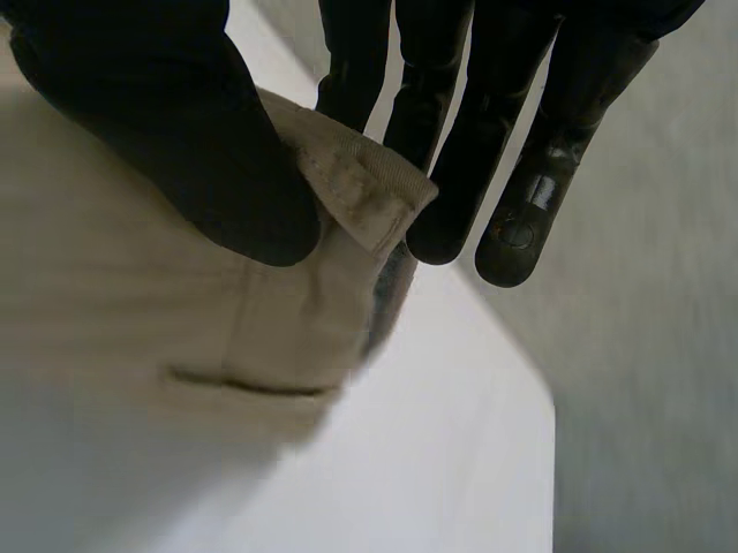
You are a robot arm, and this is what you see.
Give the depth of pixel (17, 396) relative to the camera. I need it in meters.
0.177 meters
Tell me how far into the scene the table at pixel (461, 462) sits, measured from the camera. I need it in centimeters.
38.2 centimeters
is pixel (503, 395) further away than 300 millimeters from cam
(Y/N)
Y
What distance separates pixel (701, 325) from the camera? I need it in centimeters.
57.5 centimeters
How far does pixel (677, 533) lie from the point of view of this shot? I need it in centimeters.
65.7 centimeters
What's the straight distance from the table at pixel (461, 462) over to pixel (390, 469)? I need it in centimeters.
10.0 centimeters
